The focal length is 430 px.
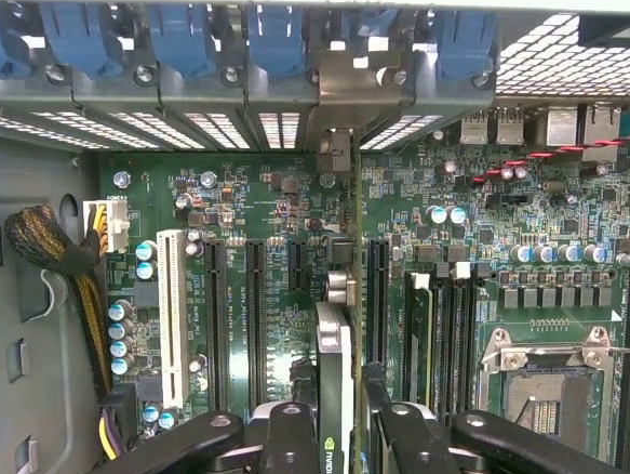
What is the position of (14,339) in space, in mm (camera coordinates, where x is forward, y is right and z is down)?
(154, -110, 37)

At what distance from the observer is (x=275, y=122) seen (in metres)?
0.132

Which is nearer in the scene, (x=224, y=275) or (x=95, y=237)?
(x=95, y=237)

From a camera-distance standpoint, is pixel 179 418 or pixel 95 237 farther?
pixel 179 418

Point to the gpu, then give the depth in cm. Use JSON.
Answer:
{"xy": [334, 356], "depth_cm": 14.5}

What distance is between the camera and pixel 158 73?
0.330 ft

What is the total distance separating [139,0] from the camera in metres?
0.063

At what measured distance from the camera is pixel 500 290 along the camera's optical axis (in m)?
0.224

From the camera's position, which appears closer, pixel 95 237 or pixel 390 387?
pixel 95 237

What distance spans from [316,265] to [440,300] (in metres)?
0.067

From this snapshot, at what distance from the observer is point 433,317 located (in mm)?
222

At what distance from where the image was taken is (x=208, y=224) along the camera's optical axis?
0.213 metres

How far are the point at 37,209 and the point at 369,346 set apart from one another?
15.8 cm

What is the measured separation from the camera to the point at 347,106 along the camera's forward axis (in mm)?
106

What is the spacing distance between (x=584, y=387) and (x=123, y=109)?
0.260m

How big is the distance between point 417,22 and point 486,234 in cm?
14.6

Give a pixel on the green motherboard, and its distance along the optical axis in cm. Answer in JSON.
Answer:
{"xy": [276, 208], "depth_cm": 21.4}

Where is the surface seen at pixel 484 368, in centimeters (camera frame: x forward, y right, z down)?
(22.6, 9.1, 7.0)

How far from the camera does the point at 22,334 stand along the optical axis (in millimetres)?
158
